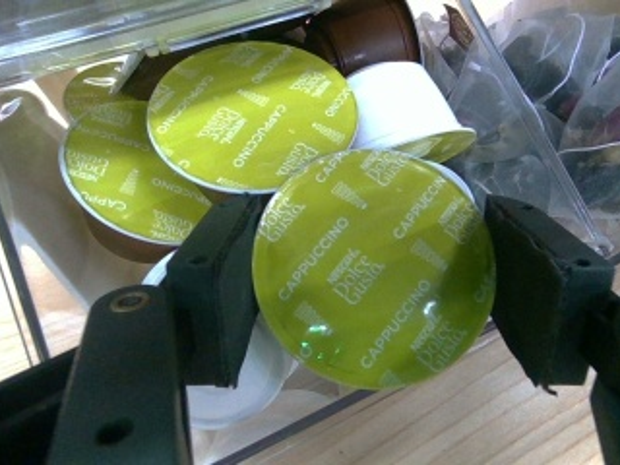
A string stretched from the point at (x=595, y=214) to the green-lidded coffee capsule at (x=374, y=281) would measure 98 millimeters.
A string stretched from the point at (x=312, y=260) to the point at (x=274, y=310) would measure 12 millimeters.
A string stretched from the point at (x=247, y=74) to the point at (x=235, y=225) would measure 50 millimeters.
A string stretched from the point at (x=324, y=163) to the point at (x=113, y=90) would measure 94 millimeters.
